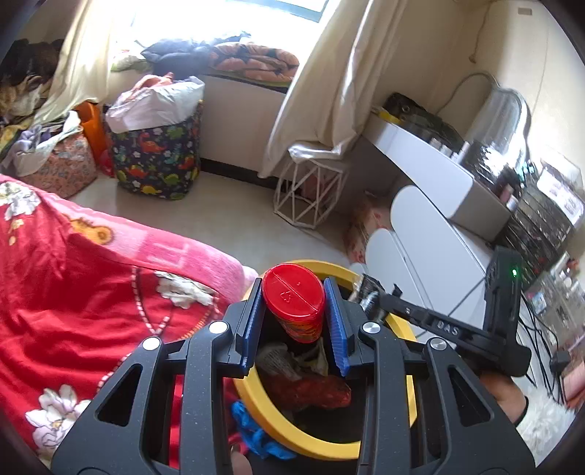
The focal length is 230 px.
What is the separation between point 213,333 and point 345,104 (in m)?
1.131

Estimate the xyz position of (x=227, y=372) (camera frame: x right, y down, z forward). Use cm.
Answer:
(-2.3, 5.0, 6.7)

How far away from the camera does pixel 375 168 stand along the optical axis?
1.346m

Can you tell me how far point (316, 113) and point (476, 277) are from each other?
41.49 inches

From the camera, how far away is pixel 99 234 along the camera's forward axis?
239 millimetres

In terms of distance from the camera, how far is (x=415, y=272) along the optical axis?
1.926ft

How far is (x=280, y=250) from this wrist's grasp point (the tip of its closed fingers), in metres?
0.988

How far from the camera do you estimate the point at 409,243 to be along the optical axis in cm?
64.0

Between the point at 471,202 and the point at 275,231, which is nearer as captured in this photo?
the point at 471,202

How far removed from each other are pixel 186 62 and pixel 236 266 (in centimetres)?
123.1

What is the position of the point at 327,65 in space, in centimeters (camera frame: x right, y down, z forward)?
(17.4, -84.1, 89.3)

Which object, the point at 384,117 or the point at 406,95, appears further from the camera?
the point at 406,95

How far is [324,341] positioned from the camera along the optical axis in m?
0.387

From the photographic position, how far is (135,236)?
0.889 feet

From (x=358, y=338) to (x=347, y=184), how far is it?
4.622ft

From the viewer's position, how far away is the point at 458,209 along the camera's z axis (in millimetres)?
476

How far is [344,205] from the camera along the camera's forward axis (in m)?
1.484

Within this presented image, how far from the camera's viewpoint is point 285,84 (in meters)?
1.081

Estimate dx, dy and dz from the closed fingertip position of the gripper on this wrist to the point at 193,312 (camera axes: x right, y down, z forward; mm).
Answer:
(-113, 57, 98)

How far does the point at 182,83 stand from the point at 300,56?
69.7 cm

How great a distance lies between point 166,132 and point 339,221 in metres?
1.164

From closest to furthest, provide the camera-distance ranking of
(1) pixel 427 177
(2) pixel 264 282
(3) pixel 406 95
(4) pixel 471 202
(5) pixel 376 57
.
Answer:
1. (2) pixel 264 282
2. (4) pixel 471 202
3. (1) pixel 427 177
4. (5) pixel 376 57
5. (3) pixel 406 95

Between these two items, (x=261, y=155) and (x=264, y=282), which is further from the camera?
(x=261, y=155)

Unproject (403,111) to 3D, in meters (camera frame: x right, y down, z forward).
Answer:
(0.618, -0.673, 1.011)

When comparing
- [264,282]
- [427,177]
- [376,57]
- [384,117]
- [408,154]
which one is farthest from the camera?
[384,117]

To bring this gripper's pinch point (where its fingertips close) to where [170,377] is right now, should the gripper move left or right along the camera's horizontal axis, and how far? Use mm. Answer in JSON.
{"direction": "left", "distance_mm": 44}

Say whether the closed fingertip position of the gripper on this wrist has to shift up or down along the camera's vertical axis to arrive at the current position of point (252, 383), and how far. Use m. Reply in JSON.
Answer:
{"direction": "down", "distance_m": 0.091}
